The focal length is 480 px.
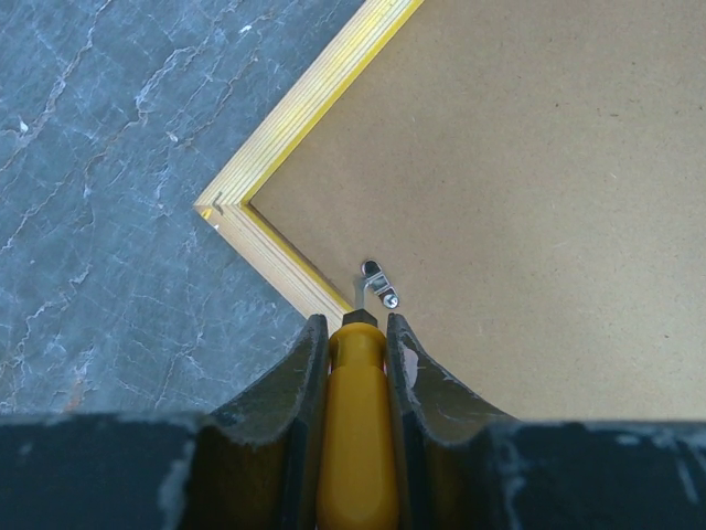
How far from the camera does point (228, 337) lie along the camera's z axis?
23.5 cm

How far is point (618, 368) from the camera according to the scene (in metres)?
0.197

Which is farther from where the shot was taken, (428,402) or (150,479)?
(428,402)

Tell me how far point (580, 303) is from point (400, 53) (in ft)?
0.420

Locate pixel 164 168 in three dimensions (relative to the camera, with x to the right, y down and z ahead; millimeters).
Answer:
(-90, -46, 230)

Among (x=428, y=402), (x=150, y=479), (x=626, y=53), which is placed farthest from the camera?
(x=626, y=53)

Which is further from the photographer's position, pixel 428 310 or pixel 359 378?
pixel 428 310

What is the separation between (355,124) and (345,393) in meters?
0.144

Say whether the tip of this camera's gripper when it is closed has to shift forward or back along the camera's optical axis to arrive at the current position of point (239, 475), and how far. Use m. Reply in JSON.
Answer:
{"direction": "back", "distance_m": 0.118}

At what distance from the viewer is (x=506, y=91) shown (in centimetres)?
19.1

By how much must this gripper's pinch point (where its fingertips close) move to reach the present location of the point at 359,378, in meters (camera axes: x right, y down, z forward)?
(-0.001, 0.003, -0.056)

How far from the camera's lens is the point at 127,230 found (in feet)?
0.778

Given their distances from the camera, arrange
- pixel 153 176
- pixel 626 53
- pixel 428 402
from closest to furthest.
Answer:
pixel 428 402 < pixel 626 53 < pixel 153 176

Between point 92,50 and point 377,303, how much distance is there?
7.10 inches

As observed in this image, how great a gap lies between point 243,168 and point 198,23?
7.4 cm

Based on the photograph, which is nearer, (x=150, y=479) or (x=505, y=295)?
(x=150, y=479)

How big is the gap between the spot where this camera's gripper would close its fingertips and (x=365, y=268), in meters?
0.064

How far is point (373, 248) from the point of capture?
8.24 inches

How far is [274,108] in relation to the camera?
21.7cm

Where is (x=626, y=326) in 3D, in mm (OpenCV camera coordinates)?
(114, 25, 194)

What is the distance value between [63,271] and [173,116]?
0.099 meters

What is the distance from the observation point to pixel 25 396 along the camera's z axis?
0.853ft

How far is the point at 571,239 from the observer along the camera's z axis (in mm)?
194

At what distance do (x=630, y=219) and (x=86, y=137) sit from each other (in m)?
0.250

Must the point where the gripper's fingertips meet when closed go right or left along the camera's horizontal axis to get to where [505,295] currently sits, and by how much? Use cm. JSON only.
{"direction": "right", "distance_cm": 6.3}

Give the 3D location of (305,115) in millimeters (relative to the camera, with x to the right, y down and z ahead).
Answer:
(-19, -61, 196)

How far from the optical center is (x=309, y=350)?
0.354ft
